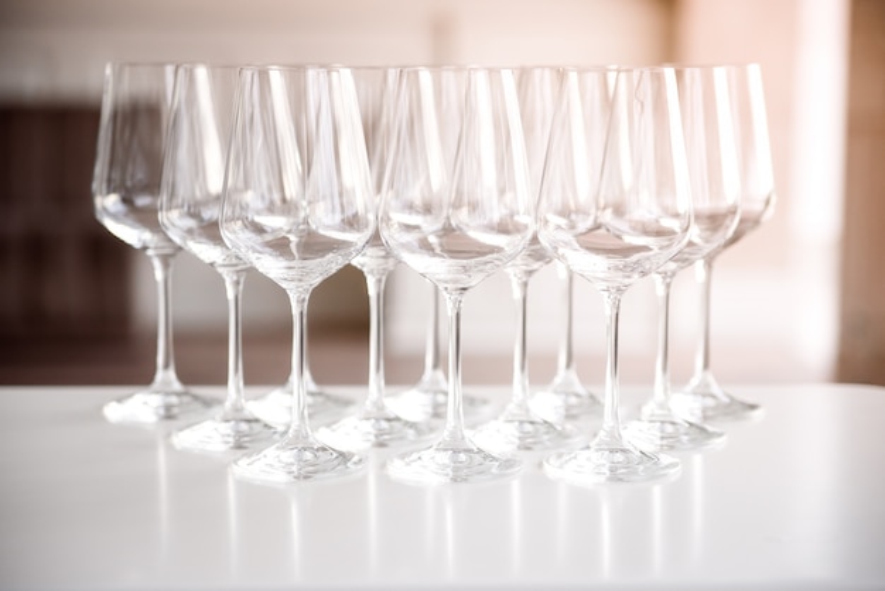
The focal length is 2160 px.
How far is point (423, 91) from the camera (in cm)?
117.9
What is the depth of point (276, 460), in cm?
117.7
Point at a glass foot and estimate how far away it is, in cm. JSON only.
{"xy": [610, 464], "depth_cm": 117.7}
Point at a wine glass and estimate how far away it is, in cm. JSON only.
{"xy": [455, 222], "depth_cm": 115.3}
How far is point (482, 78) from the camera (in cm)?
114.4
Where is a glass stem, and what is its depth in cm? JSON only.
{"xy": [454, 372], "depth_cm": 115.8}
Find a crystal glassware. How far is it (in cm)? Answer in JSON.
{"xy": [297, 222], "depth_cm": 115.2}
